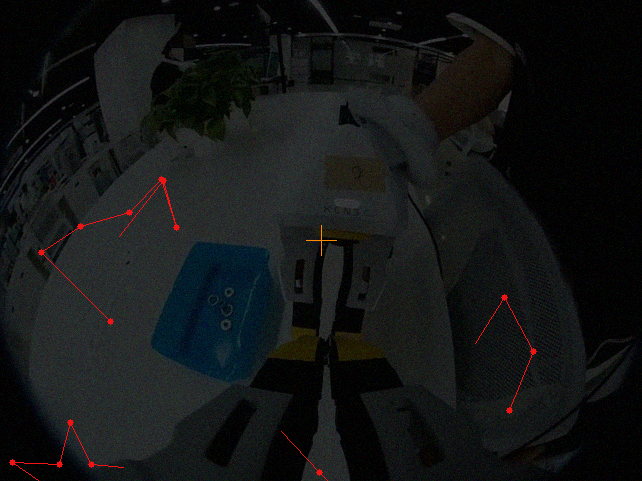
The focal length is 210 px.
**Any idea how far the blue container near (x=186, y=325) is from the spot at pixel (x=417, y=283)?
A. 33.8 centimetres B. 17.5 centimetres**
A

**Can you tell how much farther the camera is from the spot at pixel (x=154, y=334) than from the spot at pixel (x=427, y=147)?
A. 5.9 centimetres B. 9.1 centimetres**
B

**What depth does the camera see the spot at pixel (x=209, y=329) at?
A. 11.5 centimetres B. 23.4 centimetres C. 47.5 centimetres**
B

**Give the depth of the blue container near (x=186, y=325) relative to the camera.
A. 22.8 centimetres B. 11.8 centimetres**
A

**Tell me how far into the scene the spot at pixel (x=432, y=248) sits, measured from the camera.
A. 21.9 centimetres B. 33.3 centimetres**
B

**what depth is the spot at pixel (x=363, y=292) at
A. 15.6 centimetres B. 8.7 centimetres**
A

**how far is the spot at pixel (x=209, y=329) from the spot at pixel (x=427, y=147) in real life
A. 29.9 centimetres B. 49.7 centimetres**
A

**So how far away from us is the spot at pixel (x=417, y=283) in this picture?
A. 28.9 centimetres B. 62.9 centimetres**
A

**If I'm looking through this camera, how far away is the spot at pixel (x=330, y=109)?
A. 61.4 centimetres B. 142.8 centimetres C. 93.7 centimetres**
C

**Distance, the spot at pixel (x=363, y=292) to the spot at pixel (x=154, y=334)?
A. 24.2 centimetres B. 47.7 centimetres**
A

